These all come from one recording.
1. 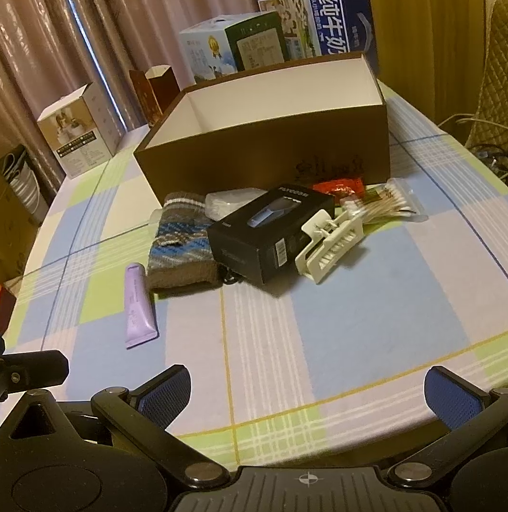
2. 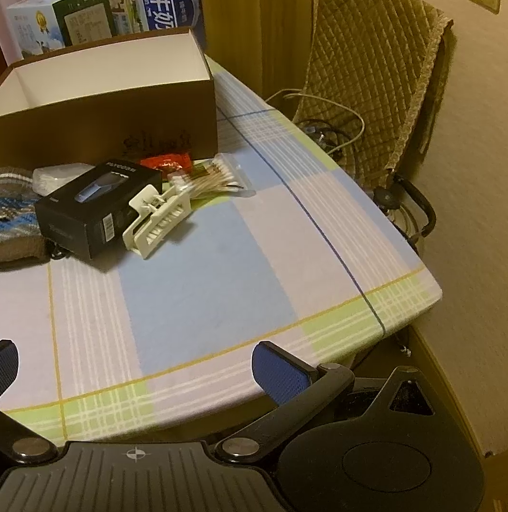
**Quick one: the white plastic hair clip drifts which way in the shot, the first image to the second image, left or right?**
Left

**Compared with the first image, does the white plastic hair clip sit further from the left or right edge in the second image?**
Right

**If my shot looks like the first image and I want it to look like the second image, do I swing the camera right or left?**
Right

